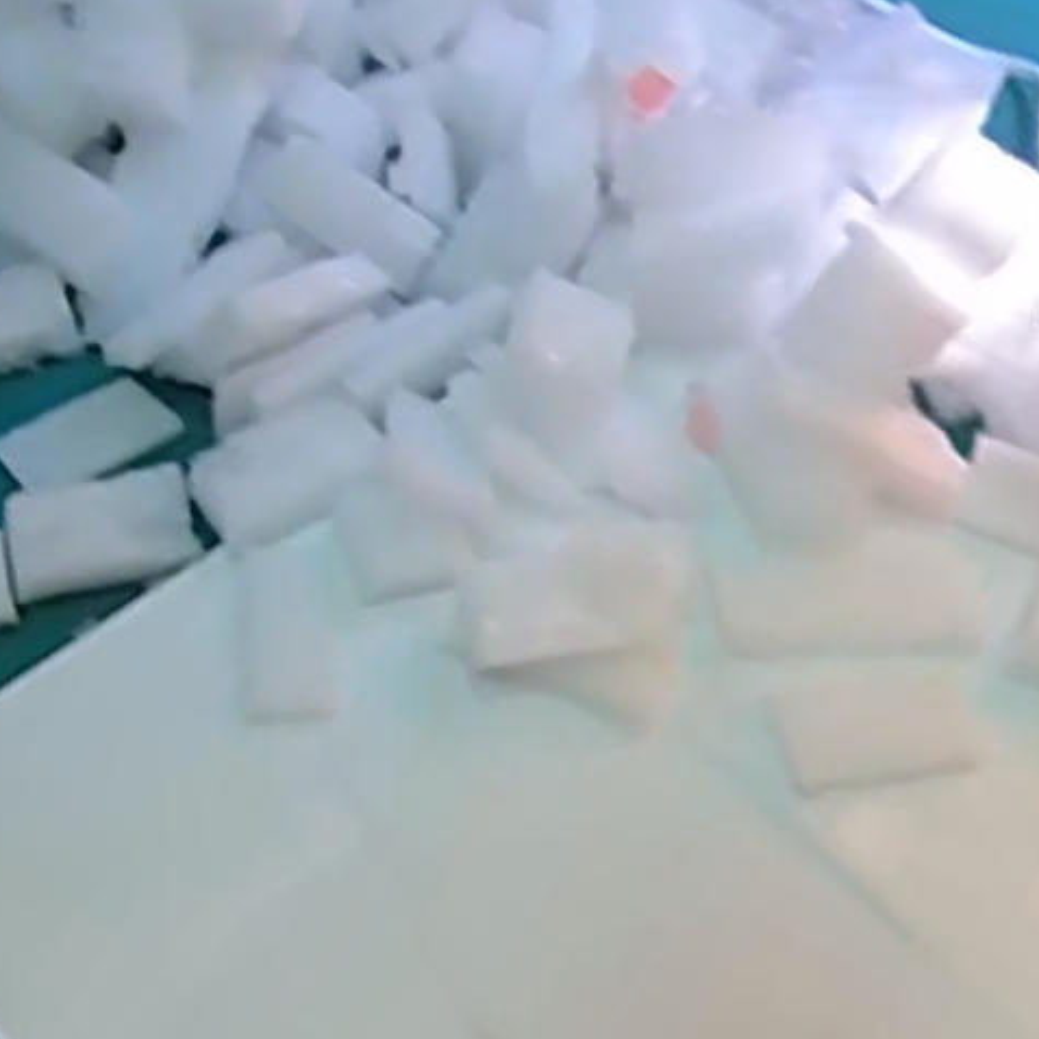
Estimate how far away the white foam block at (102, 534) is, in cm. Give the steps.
Opposite edges: (7, 553), (192, 515)
Physical size ≈ 5.0 cm
Size in the image = √((192 − 7)² + (553 − 515)²) = 189 px
Focal length ≈ 1680 px
Depth = focal length × physical size ÷ size in the image = 1680 × 5.0 ÷ 189 = 44.4 cm
